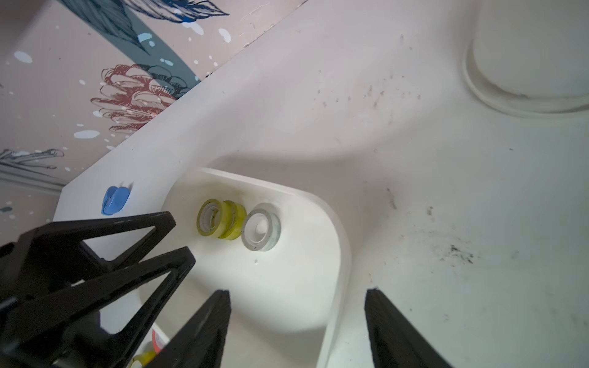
What is the distance that the fingertips are from the yellow tape @ column 220, row 222? [centimeters] Number only.
Answer: 18.4
